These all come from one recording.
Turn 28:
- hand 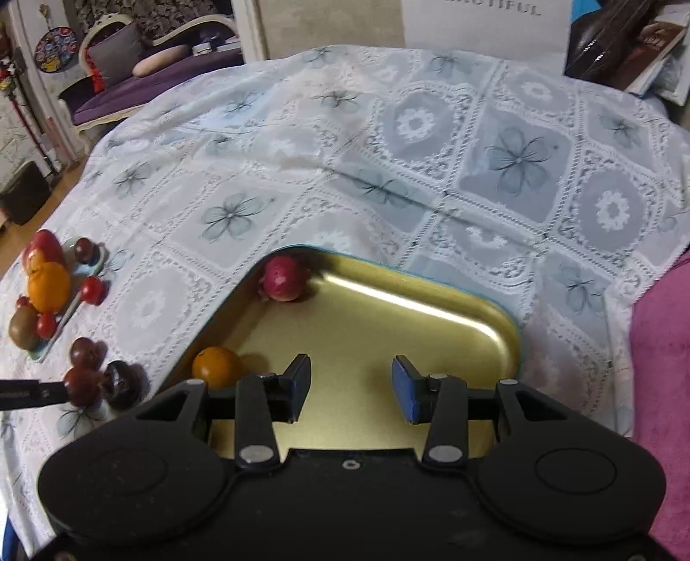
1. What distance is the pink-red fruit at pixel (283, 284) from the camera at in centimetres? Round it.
24
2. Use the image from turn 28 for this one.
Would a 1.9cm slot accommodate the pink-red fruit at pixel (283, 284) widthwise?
No.
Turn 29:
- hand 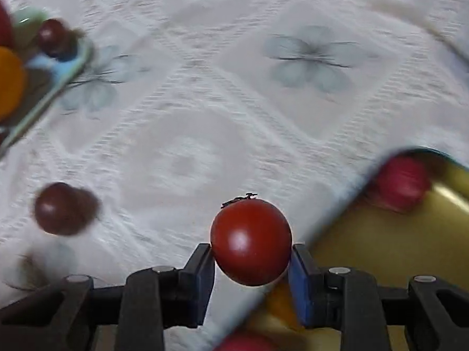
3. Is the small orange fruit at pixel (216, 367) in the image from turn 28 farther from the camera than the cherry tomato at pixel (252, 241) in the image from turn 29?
Yes.
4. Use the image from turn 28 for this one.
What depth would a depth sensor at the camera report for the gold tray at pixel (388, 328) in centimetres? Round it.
24
